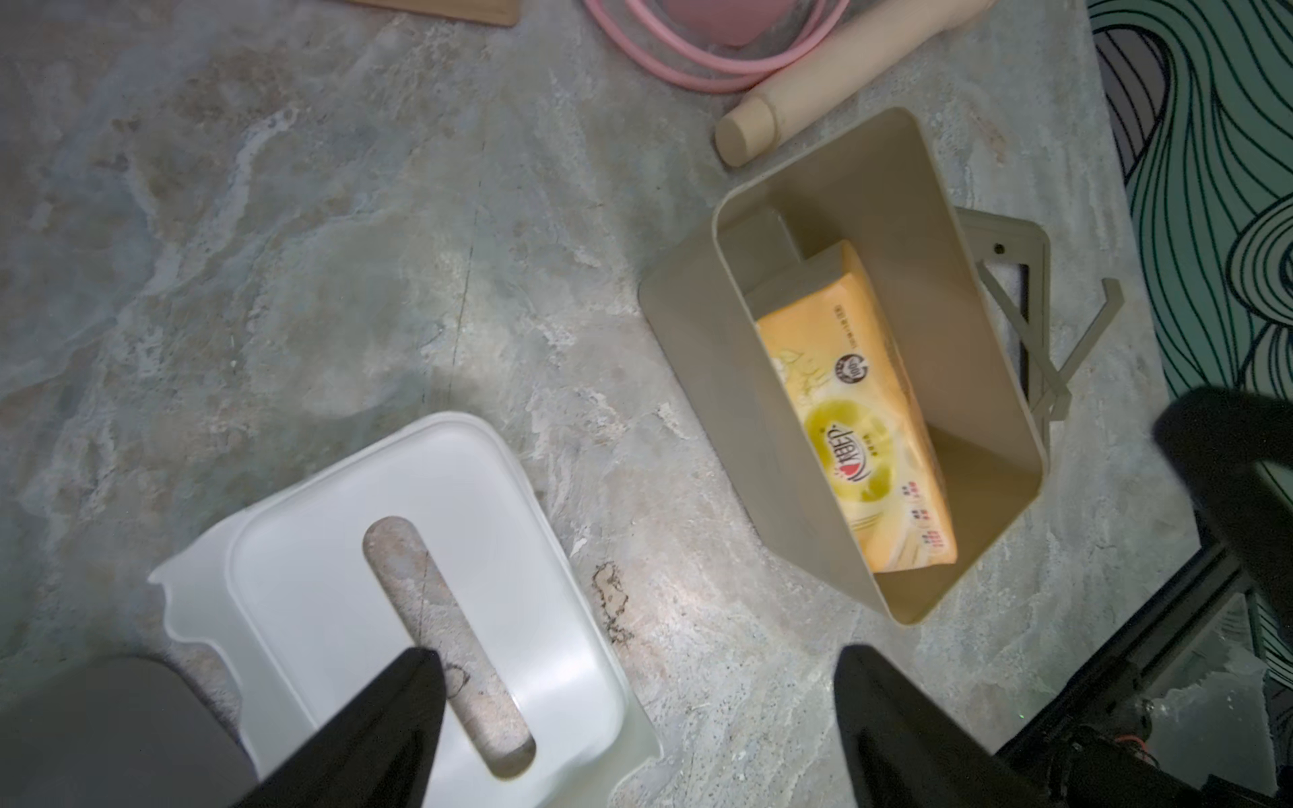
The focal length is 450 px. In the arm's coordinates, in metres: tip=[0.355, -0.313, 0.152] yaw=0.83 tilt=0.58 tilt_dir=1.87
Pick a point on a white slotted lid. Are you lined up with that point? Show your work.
White slotted lid: at (350, 561)
Where the gripper would land: (550, 528)
Error right in the image ≈ -0.087 m
Error up in the image ≈ -0.007 m
Image right, in the arm's axes = (cos(yaw), sin(yaw)) = (cos(0.83), sin(0.83)) = (0.675, 0.738)
Image up, in the arm's axes = (-sin(yaw), cos(yaw)) = (-0.738, 0.675)
Move = error right * image right + error up * image up = -0.087 * (0.675, 0.738) + (-0.007) * (-0.738, 0.675) = (-0.054, -0.069) m
Goal = tip + move = (0.355, -0.313) + (-0.054, -0.069) = (0.301, -0.382) m
Distance to move = sqrt((-0.054)^2 + (-0.069)^2) = 0.088 m
Lined up (within 0.02 m)? 0.088 >= 0.02, so no
